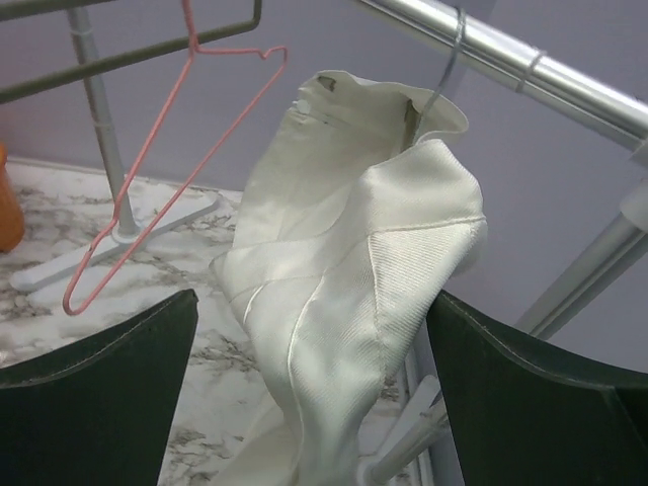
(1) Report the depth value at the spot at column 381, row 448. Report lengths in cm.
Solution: About 57.7 centimeters.
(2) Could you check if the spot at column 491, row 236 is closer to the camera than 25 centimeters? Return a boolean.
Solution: false
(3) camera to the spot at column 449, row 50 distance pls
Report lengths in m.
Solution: It's about 0.194 meters away.
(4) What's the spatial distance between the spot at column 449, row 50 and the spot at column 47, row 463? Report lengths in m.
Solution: My estimate is 0.213 meters.
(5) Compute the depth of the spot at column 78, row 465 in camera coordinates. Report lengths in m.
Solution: Around 0.078 meters.
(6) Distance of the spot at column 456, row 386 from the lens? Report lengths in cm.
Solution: The spot at column 456, row 386 sits about 11.5 centimeters away.
